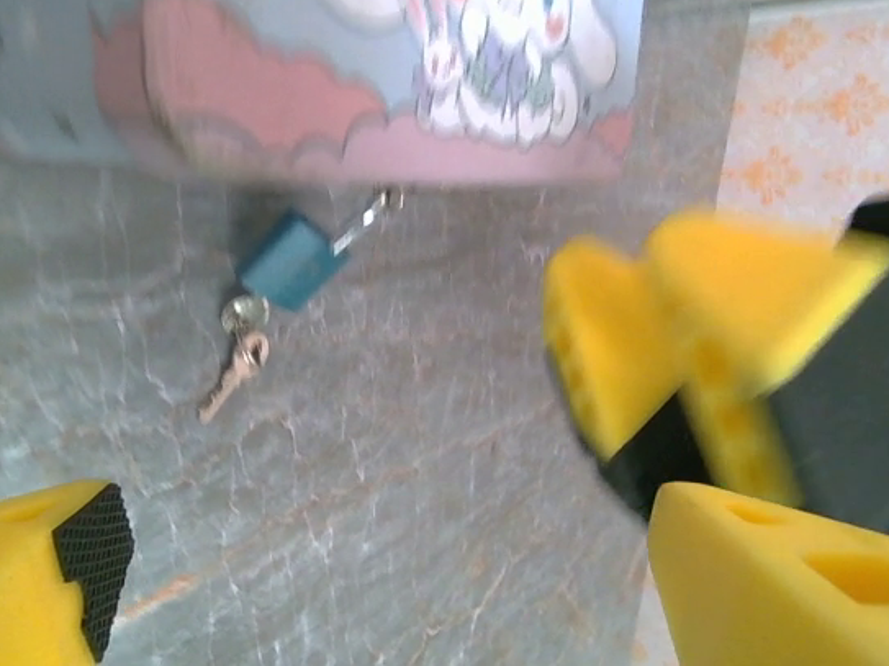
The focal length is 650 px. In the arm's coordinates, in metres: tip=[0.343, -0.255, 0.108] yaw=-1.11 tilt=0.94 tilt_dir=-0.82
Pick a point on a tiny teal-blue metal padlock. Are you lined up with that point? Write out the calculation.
Tiny teal-blue metal padlock: at (297, 257)
Going straight down, the gripper lands at: (65, 374)
Gap right in the picture ≈ 0.054 m
Gap up in the picture ≈ 0.022 m
Picture right, in the arm's axes = (cos(yaw), sin(yaw)) = (cos(-1.11), sin(-1.11)) = (0.445, -0.896)
Picture up, in the arm's axes = (-sin(yaw), cos(yaw)) = (0.896, 0.445)
Move = gap right · picture right + gap up · picture up = 0.054 · (0.445, -0.896) + 0.022 · (0.896, 0.445) = (0.044, -0.039) m
Target = tip + move = (0.343, -0.255) + (0.044, -0.039) = (0.387, -0.294) m
Distance to move = √(0.044² + (-0.039)²) = 0.059 m
Lined up (within 0.02 m)? 0.059 ≥ 0.02, so no
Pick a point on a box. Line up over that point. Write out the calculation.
Box: at (311, 31)
Going straight down, the gripper lands at: (65, 374)
Gap right in the picture ≈ 0.010 m
Gap up in the picture ≈ 0.070 m
Picture right, in the arm's axes = (cos(yaw), sin(yaw)) = (cos(-1.11), sin(-1.11)) = (0.445, -0.896)
Picture up, in the arm's axes = (-sin(yaw), cos(yaw)) = (0.896, 0.445)
Move = gap right · picture right + gap up · picture up = 0.010 · (0.445, -0.896) + 0.070 · (0.896, 0.445) = (0.067, 0.022) m
Target = tip + move = (0.343, -0.255) + (0.067, 0.022) = (0.410, -0.233) m
Distance to move = √(0.067² + 0.022²) = 0.071 m
Lined up to begin with (within 0.02 m)? 0.071 ≥ 0.02, so no
